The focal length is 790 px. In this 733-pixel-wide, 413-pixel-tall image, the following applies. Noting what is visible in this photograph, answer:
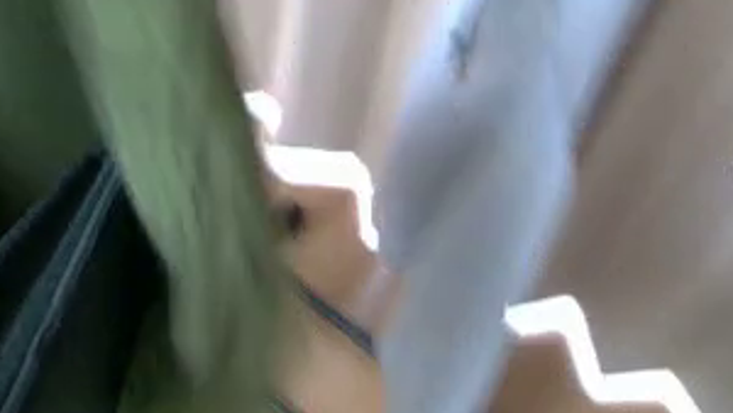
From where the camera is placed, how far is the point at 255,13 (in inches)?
43.56

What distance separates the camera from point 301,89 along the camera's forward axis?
45.96 inches

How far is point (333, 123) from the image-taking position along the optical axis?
117.2 centimetres

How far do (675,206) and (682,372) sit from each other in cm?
31.2

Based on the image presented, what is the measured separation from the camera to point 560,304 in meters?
1.140

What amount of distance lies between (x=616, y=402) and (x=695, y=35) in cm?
63.8

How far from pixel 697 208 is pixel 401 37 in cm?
40.2

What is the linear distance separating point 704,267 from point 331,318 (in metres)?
0.552

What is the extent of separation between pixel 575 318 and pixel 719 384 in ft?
0.691

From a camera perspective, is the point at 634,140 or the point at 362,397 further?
the point at 362,397

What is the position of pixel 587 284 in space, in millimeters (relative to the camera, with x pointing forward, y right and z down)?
(1068, 302, 107)

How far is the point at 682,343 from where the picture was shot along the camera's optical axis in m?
1.031

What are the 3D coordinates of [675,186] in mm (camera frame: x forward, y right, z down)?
(858, 343, -21)

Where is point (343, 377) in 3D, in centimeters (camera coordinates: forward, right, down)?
(118.0, -3.2, 25.3)

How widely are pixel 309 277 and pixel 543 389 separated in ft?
1.286

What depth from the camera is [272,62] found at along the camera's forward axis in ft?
3.810

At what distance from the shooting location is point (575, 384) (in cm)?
117.5

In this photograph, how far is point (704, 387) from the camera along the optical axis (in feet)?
3.488

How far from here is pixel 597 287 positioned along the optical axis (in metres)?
1.059
